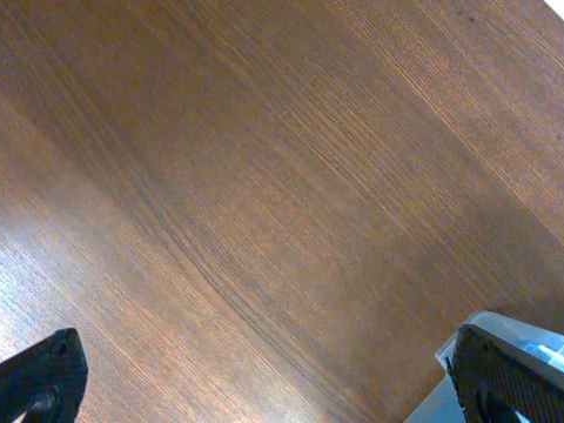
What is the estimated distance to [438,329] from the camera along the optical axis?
0.372 meters

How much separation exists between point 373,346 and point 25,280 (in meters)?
0.345

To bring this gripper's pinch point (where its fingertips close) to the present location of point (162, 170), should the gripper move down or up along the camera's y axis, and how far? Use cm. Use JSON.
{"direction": "up", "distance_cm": 7.3}

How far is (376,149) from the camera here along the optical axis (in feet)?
1.209

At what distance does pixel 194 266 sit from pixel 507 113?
336 millimetres

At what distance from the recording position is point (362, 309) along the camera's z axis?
1.216 ft

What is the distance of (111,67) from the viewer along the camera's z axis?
1.190 feet

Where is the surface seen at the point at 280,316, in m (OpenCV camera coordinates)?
(-0.002, 0.102, 0.369)

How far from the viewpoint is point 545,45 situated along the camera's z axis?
37.0 centimetres

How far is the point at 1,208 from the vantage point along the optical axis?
0.362m

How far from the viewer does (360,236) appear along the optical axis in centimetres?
36.9

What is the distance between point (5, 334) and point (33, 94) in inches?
9.30

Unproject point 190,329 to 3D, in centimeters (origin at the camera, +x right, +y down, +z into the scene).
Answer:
(-8.9, 11.5, 36.8)

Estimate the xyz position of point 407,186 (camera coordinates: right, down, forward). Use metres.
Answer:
(0.120, -0.024, 0.370)

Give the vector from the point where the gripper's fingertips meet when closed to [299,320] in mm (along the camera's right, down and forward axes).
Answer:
(19, 71, 274)

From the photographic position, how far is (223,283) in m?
0.368

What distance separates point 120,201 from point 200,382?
0.192 metres

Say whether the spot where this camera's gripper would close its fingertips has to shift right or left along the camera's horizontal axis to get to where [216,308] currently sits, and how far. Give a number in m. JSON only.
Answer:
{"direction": "left", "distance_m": 0.060}

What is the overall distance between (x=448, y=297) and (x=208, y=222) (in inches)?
9.57

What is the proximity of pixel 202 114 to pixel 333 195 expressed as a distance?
147mm

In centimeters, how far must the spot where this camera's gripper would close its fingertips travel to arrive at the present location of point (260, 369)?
30.0

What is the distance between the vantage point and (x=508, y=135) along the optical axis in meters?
0.371
